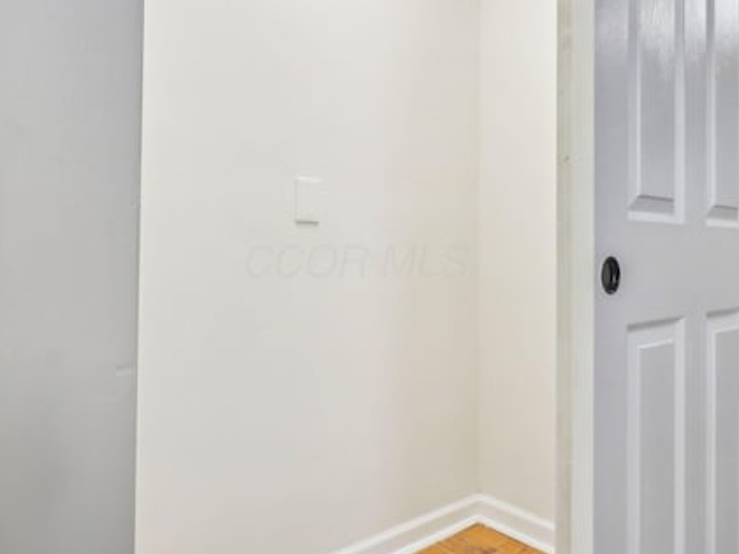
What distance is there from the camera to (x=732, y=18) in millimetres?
1173

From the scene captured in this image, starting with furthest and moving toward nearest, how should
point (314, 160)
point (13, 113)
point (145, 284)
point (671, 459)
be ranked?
1. point (314, 160)
2. point (145, 284)
3. point (671, 459)
4. point (13, 113)

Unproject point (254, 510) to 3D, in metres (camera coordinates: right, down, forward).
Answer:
(-0.29, 0.59, 1.39)

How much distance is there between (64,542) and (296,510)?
1098mm

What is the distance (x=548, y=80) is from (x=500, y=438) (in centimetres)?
118

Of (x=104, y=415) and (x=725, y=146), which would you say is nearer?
(x=104, y=415)

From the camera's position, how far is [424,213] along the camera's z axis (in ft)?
5.78

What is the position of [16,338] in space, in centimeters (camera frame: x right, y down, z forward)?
(-28, 5, 43)

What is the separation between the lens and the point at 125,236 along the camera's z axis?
0.49 meters

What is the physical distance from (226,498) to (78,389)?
98 centimetres

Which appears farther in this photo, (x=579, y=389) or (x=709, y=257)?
(x=709, y=257)

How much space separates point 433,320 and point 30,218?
146cm

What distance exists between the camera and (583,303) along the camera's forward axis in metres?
0.82

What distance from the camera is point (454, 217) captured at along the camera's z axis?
1851 mm

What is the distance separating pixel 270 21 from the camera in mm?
1366

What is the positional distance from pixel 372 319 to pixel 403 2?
3.25ft

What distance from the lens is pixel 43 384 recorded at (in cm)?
44

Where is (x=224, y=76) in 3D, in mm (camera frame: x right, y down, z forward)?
(-354, -489, 1292)

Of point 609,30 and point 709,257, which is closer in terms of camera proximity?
point 609,30

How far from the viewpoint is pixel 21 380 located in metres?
0.43

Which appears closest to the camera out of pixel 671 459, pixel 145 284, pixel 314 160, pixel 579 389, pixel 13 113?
pixel 13 113

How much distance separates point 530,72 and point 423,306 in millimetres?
832

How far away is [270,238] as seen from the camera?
139cm
